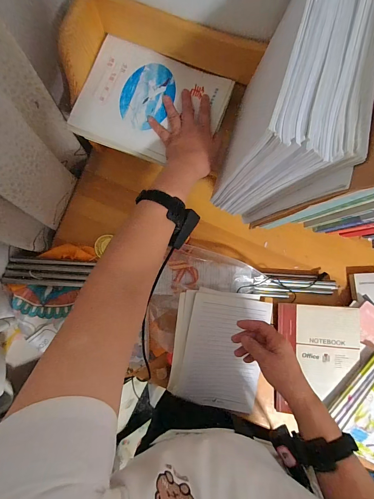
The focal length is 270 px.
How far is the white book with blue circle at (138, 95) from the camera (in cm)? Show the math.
Endpoints: (86, 79), (218, 129)
Actual span ≈ 26.1 cm
Span in pixels = √((218 - 86)² + (129 - 79)²) = 141 px
Depth = focal length × actual span / span in pixels = 270 × 26.1 / 141 = 50.0 cm
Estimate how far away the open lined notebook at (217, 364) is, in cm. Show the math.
Endpoints: (228, 292), (205, 405)
Actual span ≈ 25.8 cm
Span in pixels = √((228 - 205)² + (405 - 292)²) = 115 px
Depth = focal length × actual span / span in pixels = 270 × 25.8 / 115 = 60.6 cm
